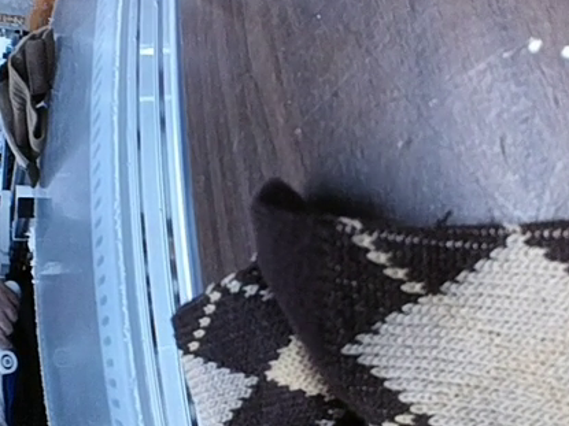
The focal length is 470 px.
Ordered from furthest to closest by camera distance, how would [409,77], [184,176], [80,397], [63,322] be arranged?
[63,322], [80,397], [184,176], [409,77]

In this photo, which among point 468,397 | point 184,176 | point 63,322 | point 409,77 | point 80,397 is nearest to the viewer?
point 468,397

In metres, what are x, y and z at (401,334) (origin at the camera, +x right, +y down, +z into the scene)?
(0.018, 0.019, 0.069)

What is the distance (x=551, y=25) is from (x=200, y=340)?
88 mm

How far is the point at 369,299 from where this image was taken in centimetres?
7.2

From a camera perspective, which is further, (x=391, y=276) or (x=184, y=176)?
(x=184, y=176)

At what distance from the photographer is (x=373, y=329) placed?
0.071 meters

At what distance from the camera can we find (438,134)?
7.7 cm

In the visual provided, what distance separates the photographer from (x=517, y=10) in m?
0.063

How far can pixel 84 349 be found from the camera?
0.293 meters

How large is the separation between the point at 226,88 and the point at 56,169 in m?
0.336

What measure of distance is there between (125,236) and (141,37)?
0.322 feet

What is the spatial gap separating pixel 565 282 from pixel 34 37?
568 millimetres

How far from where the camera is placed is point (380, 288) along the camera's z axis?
71 millimetres

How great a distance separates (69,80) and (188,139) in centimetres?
30.6

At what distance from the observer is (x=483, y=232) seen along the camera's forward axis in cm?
6.3

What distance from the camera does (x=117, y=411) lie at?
225 millimetres

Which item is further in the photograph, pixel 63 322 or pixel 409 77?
pixel 63 322

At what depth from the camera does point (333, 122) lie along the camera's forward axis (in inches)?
3.88

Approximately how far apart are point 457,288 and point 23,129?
0.568m

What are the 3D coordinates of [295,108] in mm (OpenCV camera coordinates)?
(3, -25, 110)

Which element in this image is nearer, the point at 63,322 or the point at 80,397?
the point at 80,397

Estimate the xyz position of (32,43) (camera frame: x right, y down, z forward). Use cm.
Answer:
(-29.0, -20.0, 46.0)
